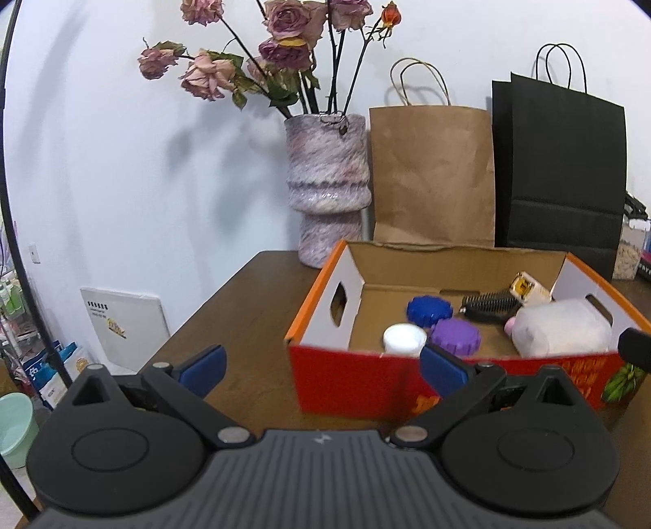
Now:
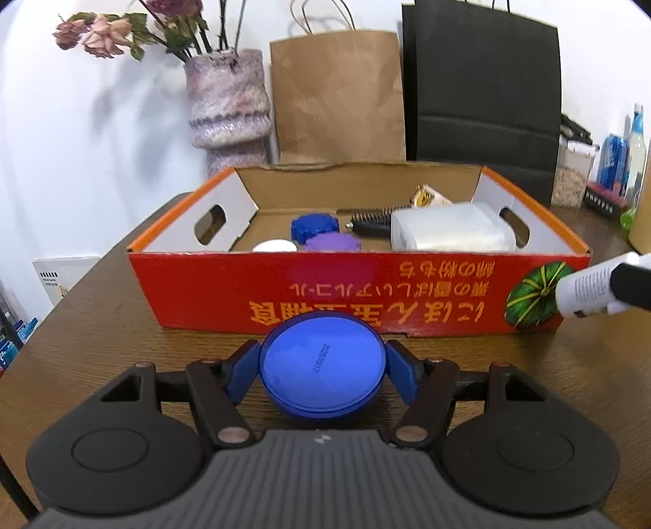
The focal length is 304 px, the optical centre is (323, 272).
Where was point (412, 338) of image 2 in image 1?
hidden
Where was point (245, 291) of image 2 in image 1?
[419, 388]
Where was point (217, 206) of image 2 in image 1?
[339, 284]
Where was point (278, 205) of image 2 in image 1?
[386, 282]
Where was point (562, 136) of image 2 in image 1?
[625, 215]
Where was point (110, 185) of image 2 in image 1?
[182, 230]
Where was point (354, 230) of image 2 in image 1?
[467, 316]
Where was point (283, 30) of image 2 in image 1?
[380, 96]
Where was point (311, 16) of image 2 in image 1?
[408, 84]
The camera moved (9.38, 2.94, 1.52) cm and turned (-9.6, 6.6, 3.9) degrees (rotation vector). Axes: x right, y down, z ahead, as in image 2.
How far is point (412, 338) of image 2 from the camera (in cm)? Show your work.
In image 1: hidden, so can't triangulate
Depth: about 19.9 cm
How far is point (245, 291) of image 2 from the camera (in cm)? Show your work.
In image 1: (419, 388)
Lens distortion: too large to triangulate
Depth: about 18.5 cm
